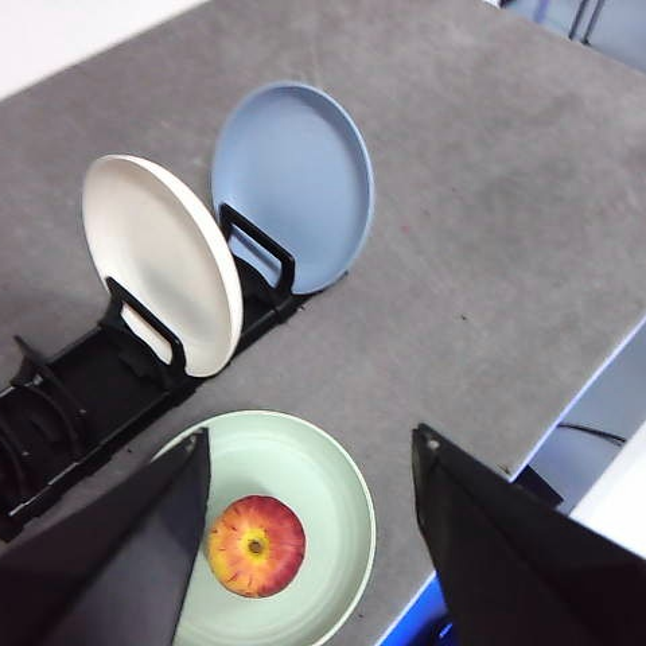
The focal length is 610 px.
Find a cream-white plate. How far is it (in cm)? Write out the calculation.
Location: (160, 263)
Opposite edges: (104, 157), (224, 364)
Span in pixels = sqrt((224 - 104)**2 + (364 - 157)**2) = 239 px
True span ~ 19.5 cm
Distance from the camera = focal length * true span / span in pixels = 610 * 19.5 / 239 = 49.8 cm
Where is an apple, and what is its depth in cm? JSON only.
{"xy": [257, 545], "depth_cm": 42.9}
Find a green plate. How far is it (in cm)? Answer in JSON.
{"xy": [322, 471], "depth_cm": 52.4}
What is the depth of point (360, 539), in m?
0.49
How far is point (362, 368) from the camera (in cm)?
58.8
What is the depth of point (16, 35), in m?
0.78
